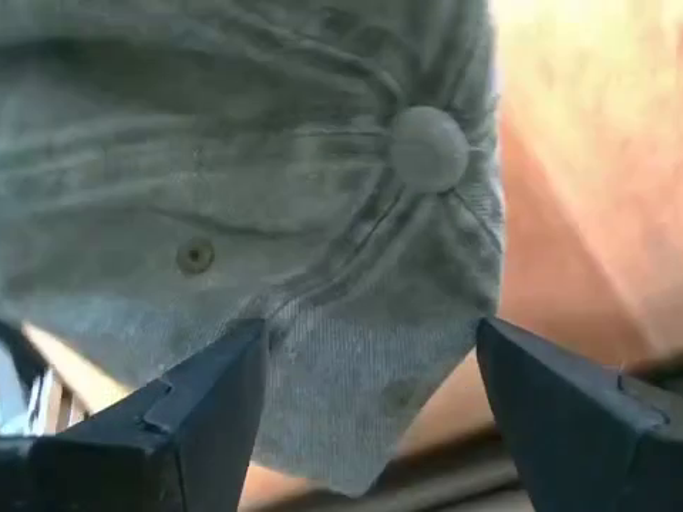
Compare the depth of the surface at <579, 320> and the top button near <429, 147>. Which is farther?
The surface at <579, 320>.
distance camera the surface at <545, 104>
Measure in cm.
12.5 cm.
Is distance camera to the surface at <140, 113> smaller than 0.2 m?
Yes.
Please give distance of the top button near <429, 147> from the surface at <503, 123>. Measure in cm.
4.6 cm.
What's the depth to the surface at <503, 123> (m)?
0.130 m.
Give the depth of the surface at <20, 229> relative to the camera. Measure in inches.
4.3 in.
